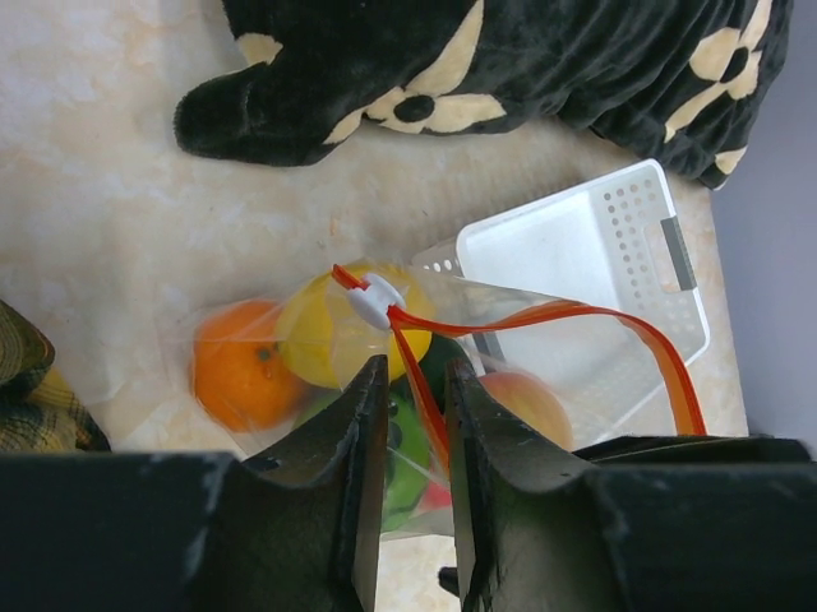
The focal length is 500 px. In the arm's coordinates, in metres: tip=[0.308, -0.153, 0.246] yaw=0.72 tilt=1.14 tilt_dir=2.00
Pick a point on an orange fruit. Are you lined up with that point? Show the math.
Orange fruit: pixel (245, 385)
Going straight down, the gripper lands at: (277, 384)
Offset right in the picture ~ -0.016 m
Offset up in the picture ~ -0.001 m
Picture right, in the arm's axes = (cos(yaw), sin(yaw)) = (cos(0.72), sin(0.72)) = (0.752, 0.659)
Picture up, in the arm's axes = (-sin(yaw), cos(yaw)) = (-0.659, 0.752)
Move = offset right * picture right + offset up * picture up = -0.016 * (0.752, 0.659) + (-0.001) * (-0.659, 0.752) = (-0.011, -0.011) m
Target = tip + move = (0.308, -0.153) + (-0.011, -0.011) = (0.297, -0.164) m
Distance to move = sqrt((-0.011)**2 + (-0.011)**2) = 0.016 m
Lined up (within 0.02 m)? 0.016 < 0.02, so yes
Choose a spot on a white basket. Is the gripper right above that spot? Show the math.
White basket: pixel (575, 245)
Going straight down, the gripper lands at: (277, 384)
Offset right in the picture ~ 0.345 m
Offset up in the picture ~ 0.159 m
Picture right, in the arm's axes = (cos(yaw), sin(yaw)) = (cos(0.72), sin(0.72)) = (0.752, 0.659)
Picture up, in the arm's axes = (-sin(yaw), cos(yaw)) = (-0.659, 0.752)
Move = offset right * picture right + offset up * picture up = 0.345 * (0.752, 0.659) + 0.159 * (-0.659, 0.752) = (0.155, 0.347) m
Target = tip + move = (0.308, -0.153) + (0.155, 0.347) = (0.463, 0.194) m
Distance to move = sqrt(0.155**2 + 0.347**2) = 0.380 m
Lined up (within 0.02 m)? 0.380 >= 0.02, so no
